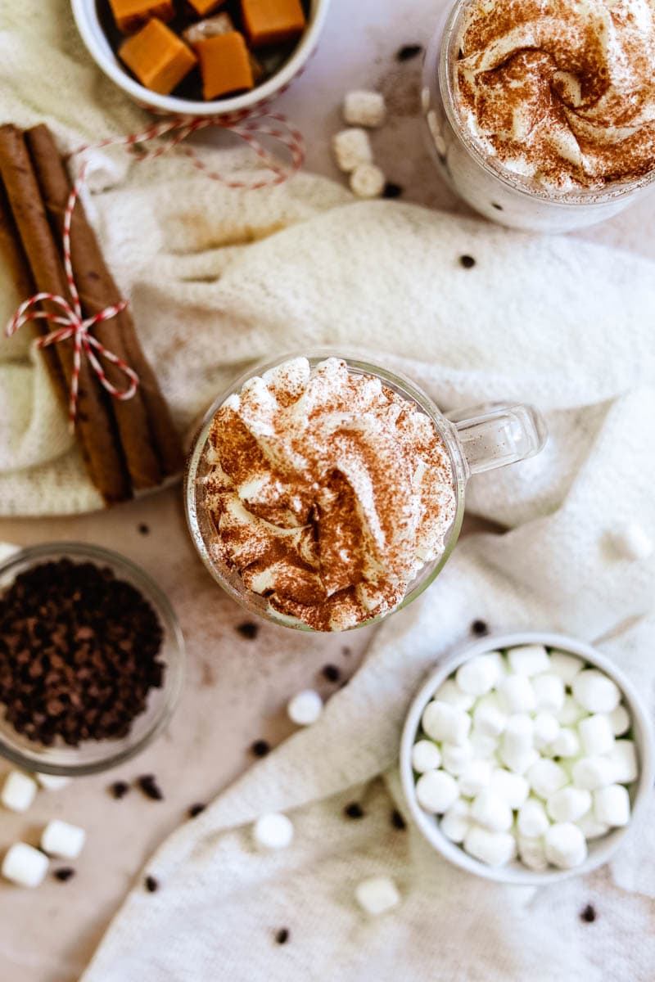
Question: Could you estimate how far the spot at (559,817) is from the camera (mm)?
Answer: 529 mm from the camera.

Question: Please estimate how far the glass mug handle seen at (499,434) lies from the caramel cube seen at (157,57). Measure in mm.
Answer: Approximately 190 mm.

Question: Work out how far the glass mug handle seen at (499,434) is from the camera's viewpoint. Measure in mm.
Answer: Maybe 475 mm.

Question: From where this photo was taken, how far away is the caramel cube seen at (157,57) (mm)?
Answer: The depth is 512 mm.

